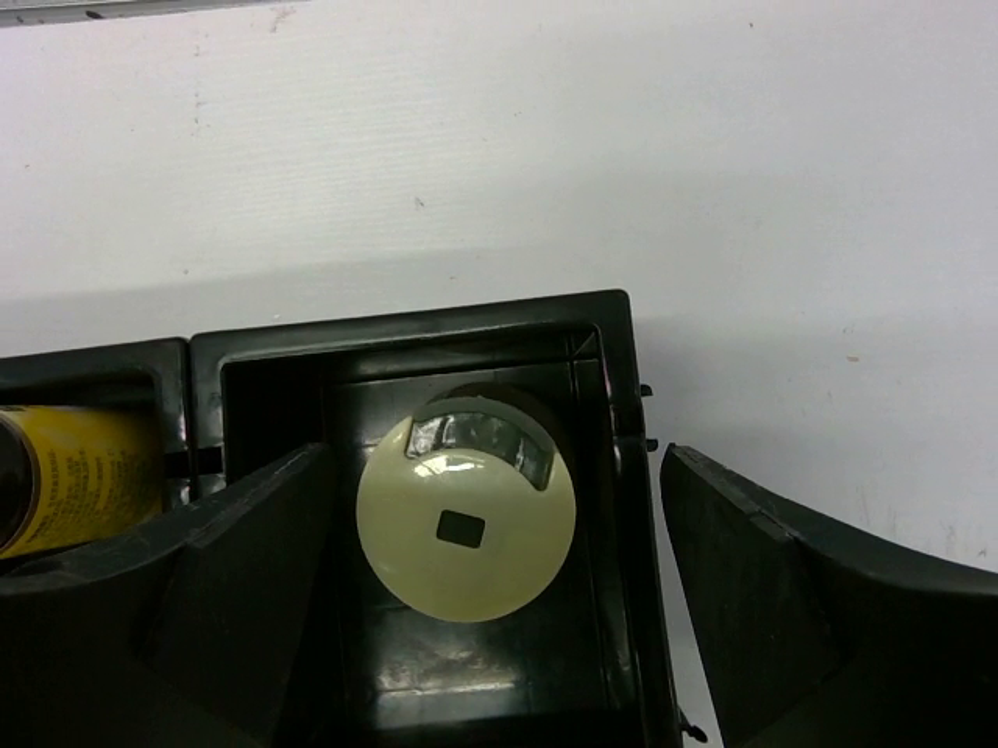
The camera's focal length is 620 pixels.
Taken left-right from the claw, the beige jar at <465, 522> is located 0.2 in to the left.
